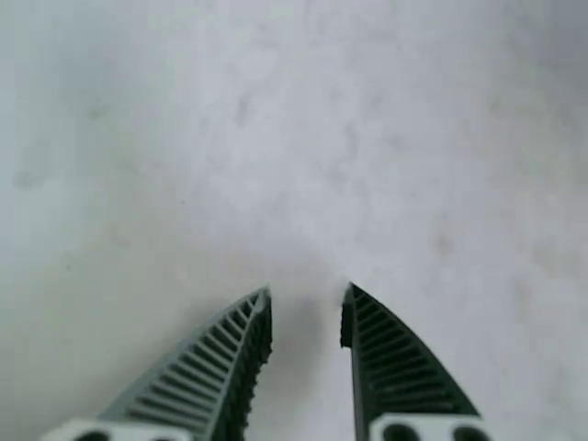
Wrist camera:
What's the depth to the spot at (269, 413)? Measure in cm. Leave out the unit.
13.3
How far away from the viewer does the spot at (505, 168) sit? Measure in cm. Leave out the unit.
14.0
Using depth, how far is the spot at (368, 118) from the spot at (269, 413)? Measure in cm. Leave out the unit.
10.4
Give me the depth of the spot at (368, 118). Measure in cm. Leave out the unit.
14.7
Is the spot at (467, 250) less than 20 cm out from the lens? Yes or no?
yes
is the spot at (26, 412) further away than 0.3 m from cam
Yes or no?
no
